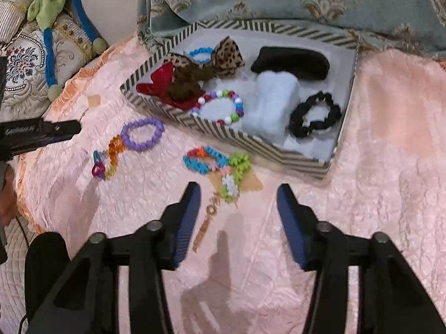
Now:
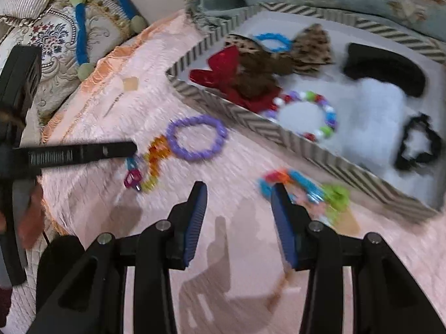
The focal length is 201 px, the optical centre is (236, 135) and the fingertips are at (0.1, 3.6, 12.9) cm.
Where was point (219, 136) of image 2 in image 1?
[158, 130]
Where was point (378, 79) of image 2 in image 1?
[274, 71]
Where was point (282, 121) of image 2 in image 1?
[202, 114]
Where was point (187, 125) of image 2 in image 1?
[137, 126]
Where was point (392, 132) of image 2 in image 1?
[277, 107]
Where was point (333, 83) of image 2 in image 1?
[246, 80]
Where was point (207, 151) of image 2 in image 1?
[150, 142]
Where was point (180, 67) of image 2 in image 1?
[131, 83]
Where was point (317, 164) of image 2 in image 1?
[227, 141]
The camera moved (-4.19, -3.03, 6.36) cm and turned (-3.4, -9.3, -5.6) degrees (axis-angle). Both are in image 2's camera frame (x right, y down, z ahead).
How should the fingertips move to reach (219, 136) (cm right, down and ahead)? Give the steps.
Same point in image 1: (158, 130)
Lens distortion: too large to triangulate
Estimated depth ≈ 19.4 cm
Right of the camera = (x - centre x) * depth / focal length = (219 - 236) * 19.4 / 201 = -1.6 cm
Down from the camera = (y - centre y) * depth / focal length = (136 - 135) * 19.4 / 201 = 0.1 cm
From the fingertips = (right, down, depth) - fingertips = (-1.6, 0.1, 19.4) - (0.1, 3.6, 12.9) = (-1.7, -3.5, 6.5) cm
Between the fingers? no
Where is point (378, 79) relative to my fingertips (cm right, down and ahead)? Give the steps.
Same point in image 1: (274, 71)
Lens distortion: too large to triangulate
Estimated depth ≈ 17.1 cm
Right of the camera ≈ 15.2 cm
Down from the camera ≈ -6.1 cm
From the fingertips = (right, down, depth) - fingertips = (15.2, -6.1, 17.1) - (0.1, 3.6, 12.9) = (15.1, -9.7, 4.2) cm
Between the fingers? no
